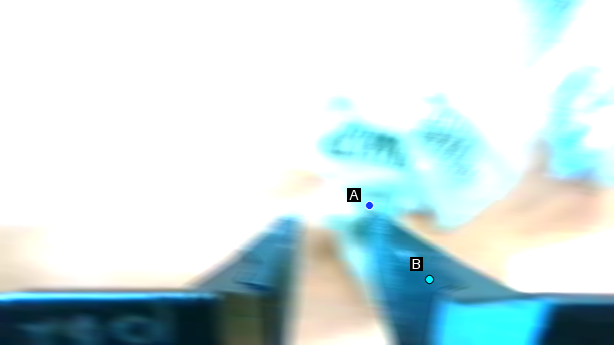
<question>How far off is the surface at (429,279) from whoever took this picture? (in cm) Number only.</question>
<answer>6.6</answer>
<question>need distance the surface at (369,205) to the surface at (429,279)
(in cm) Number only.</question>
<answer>4.7</answer>
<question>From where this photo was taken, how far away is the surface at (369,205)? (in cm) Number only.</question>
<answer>11.1</answer>
